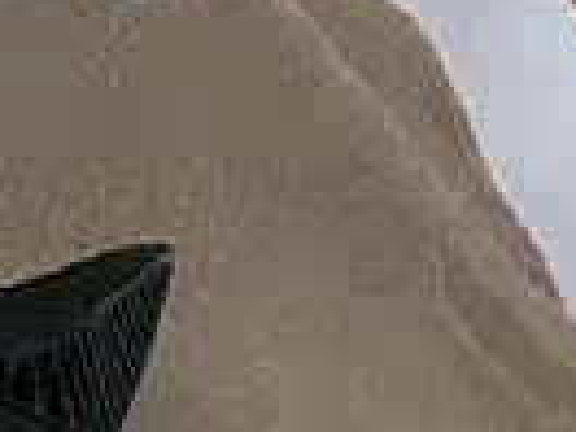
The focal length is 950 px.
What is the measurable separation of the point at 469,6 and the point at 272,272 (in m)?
0.229

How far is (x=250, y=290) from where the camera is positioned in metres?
0.344

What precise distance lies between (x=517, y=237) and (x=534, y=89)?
10.9cm

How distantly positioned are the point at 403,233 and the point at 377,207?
19mm

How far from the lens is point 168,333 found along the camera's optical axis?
318 millimetres

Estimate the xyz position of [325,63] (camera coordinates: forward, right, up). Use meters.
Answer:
(0.356, 0.014, 0.057)

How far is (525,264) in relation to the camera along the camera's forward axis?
453 millimetres

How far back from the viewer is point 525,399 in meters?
0.423

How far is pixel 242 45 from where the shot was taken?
0.340 m

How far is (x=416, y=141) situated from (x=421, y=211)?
0.051 m

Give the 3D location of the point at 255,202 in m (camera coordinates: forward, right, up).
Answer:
(0.351, -0.010, 0.005)

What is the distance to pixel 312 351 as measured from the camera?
35.2 centimetres

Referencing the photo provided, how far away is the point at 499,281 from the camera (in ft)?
1.353

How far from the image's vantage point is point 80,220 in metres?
0.314

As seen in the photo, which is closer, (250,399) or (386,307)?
(250,399)

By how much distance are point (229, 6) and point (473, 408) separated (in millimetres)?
192

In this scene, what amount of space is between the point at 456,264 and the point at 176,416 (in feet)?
0.479

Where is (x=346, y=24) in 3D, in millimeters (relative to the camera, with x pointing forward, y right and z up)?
(426, 27, 86)

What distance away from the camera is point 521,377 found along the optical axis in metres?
0.425
